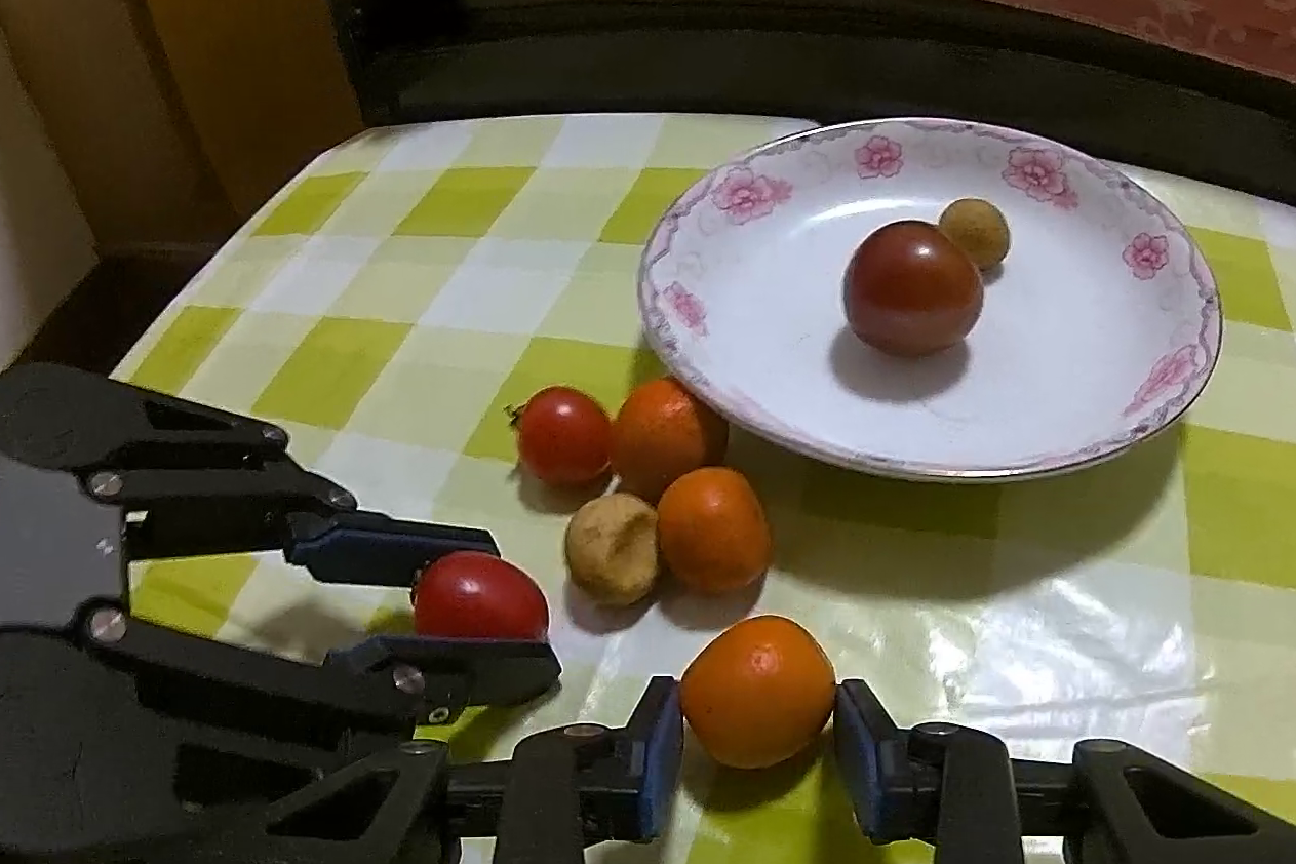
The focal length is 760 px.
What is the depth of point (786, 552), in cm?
20.4
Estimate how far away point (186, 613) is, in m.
0.204
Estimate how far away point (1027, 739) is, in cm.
16.7
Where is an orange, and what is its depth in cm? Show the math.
Location: (758, 691)
Edges: (698, 742), (821, 647)
Size in pixels = √((821 − 698)² + (742 − 647)²) = 155 px
Real size ≈ 3.0 cm
Distance from the camera = focal length × real size ÷ size in pixels = 760 × 3.0 ÷ 155 = 14.7 cm
